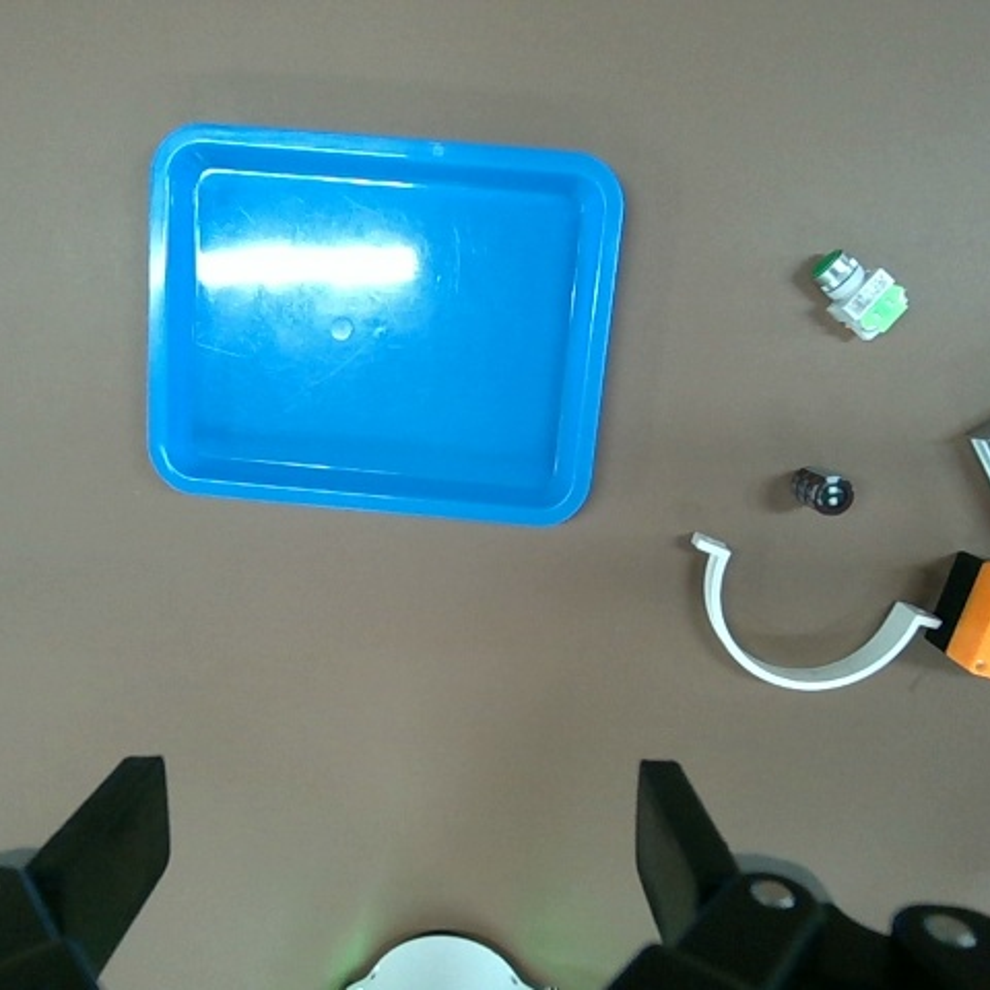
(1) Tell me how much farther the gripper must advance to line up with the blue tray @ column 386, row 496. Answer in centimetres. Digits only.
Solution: 44.0
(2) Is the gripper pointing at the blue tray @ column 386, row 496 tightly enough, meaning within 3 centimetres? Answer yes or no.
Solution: no
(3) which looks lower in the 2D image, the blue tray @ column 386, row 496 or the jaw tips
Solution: the jaw tips
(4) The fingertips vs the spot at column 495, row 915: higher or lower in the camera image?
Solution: higher
